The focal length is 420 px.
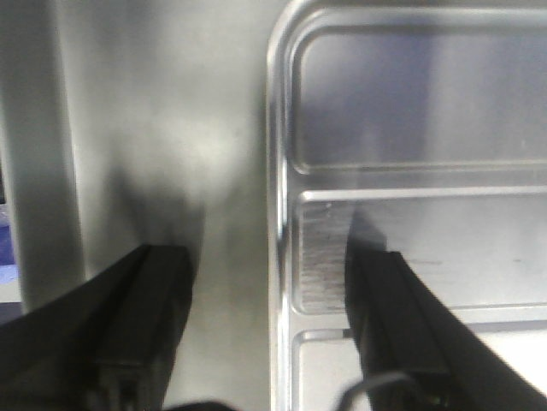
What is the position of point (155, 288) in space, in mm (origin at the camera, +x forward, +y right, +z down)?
(101, -26, 24)

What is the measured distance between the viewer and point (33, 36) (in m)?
0.108

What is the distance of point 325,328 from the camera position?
0.131m

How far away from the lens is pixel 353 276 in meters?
0.114

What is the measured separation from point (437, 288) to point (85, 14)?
0.128 m

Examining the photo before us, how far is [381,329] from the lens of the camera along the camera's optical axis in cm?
8.7

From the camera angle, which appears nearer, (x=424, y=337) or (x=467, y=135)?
(x=424, y=337)

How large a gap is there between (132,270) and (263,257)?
1.60 inches

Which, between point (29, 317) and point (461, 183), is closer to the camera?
point (29, 317)

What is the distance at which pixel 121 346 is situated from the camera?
0.273 ft

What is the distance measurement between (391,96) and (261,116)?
0.036 meters

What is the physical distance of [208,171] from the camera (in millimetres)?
124

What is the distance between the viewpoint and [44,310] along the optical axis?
81 mm

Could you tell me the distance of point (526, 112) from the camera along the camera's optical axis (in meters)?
0.117

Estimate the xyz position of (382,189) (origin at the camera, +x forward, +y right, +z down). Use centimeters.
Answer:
(12.1, 3.4, 0.1)

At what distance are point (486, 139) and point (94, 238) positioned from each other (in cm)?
11.8

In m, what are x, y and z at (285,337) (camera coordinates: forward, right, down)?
(0.132, 0.007, 0.047)

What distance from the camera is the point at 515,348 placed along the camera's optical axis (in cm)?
13.6

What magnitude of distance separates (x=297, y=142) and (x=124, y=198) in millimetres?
54

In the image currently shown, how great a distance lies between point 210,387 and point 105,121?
0.091 m
